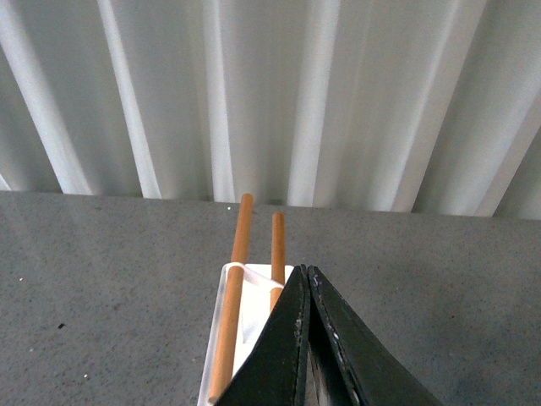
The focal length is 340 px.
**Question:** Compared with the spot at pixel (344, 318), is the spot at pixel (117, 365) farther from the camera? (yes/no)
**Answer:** Yes.

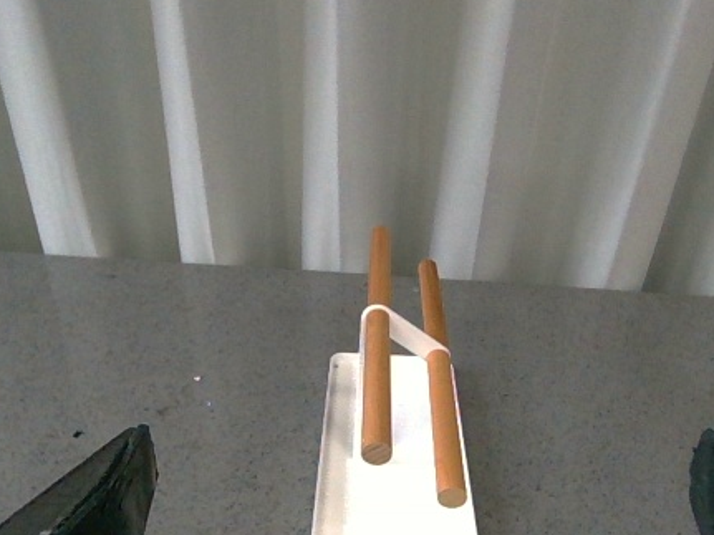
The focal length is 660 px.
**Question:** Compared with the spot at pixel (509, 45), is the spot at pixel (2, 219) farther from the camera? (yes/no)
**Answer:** Yes.

